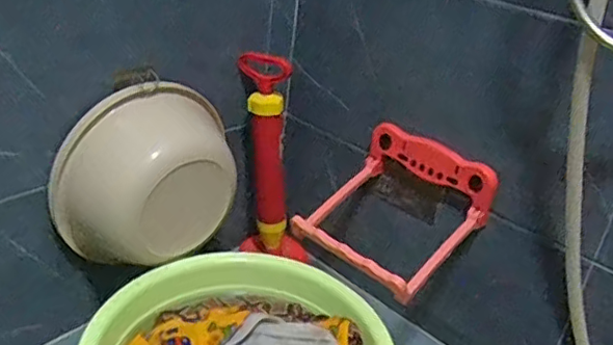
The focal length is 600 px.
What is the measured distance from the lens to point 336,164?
1.176m

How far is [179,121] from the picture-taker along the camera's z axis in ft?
2.949

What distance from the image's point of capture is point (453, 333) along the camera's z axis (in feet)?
3.492

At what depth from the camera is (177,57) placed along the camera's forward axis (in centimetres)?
99.2

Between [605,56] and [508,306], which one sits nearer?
[605,56]

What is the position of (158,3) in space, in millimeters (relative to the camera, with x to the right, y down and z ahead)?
(-224, -255, 914)

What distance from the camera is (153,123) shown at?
0.879 m

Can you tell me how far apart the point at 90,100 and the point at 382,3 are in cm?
48.5

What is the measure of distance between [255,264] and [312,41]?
1.463 feet

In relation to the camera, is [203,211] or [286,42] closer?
[203,211]

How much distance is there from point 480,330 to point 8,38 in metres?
0.844

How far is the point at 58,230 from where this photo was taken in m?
0.894

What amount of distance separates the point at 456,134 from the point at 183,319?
0.500 meters

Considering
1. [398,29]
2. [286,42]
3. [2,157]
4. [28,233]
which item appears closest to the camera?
[2,157]

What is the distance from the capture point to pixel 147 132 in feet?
2.883

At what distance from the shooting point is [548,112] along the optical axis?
795mm

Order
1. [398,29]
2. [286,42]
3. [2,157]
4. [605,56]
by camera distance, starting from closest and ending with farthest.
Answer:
[605,56], [2,157], [398,29], [286,42]

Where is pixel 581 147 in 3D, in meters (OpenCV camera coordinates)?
(0.358, -0.033, 0.787)

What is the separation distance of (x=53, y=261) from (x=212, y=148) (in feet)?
0.971

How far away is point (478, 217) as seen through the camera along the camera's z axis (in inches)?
36.76

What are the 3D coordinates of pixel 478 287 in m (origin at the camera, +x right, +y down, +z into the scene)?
(0.285, 0.191, 1.003)

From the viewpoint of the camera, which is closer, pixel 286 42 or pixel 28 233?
pixel 28 233

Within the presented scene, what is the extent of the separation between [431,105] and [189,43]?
407mm
